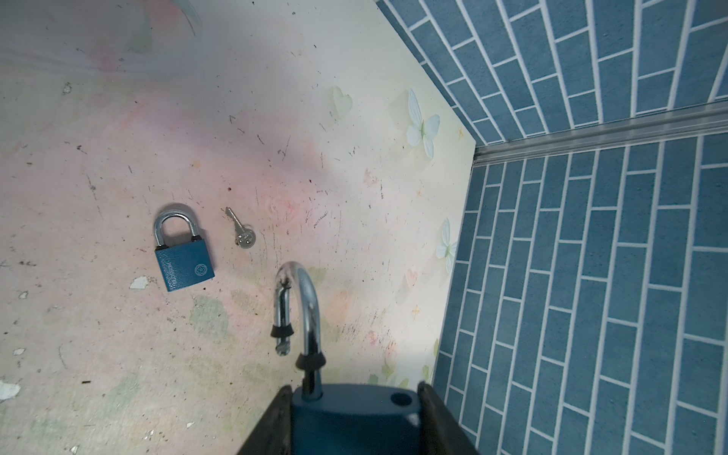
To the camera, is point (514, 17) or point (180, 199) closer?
point (180, 199)

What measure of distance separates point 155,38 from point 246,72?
0.07m

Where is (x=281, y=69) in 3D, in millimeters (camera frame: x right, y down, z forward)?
(-79, -182, 276)

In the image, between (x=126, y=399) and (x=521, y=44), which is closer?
(x=126, y=399)

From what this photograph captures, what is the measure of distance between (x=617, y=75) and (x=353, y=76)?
39.9 centimetres

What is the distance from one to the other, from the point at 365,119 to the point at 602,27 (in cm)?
31.9

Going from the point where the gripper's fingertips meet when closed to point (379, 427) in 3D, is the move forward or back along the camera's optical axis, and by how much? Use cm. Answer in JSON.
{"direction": "back", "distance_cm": 2.0}

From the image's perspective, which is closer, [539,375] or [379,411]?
[379,411]

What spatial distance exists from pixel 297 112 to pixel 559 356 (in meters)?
0.58

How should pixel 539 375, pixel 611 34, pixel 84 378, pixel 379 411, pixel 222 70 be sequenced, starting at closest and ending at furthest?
pixel 379 411 → pixel 84 378 → pixel 222 70 → pixel 611 34 → pixel 539 375

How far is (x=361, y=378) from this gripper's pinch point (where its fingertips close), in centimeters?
34.0

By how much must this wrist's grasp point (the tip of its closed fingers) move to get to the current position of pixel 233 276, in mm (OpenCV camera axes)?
(-123, -24, 167)

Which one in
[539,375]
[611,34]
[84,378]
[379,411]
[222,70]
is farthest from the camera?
[539,375]

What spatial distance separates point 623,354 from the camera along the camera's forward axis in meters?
0.41

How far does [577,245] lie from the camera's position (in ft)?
1.60

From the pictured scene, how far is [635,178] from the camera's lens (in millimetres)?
451

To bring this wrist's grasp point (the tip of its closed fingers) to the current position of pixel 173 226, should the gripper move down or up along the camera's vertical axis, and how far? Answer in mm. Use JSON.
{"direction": "up", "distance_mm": 69}

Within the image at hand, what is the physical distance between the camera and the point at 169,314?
22.8 centimetres

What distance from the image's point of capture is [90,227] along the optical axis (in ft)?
0.62

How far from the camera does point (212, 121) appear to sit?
237 mm

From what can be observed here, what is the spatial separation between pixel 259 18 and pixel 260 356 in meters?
0.33

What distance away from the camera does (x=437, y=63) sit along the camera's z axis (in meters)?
0.44

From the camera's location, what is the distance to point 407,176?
0.44m

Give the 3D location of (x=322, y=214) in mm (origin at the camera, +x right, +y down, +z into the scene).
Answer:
(-41, -40, 328)

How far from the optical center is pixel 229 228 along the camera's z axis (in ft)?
0.84

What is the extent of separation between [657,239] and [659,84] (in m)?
0.22

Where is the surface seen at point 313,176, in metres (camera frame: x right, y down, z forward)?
(-0.051, -0.083, 0.314)
